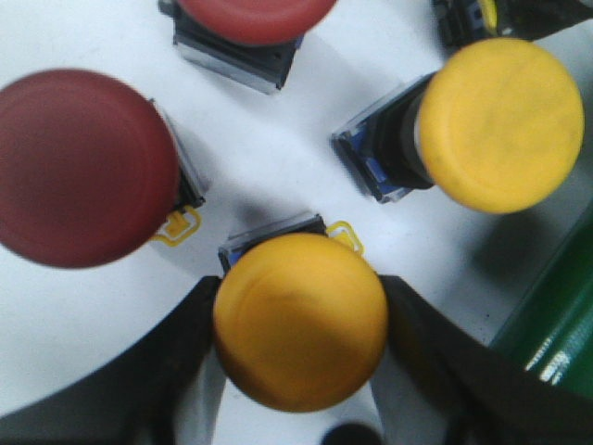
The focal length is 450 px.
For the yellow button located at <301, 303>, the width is 3.8cm.
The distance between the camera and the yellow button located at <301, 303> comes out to 9.7cm.
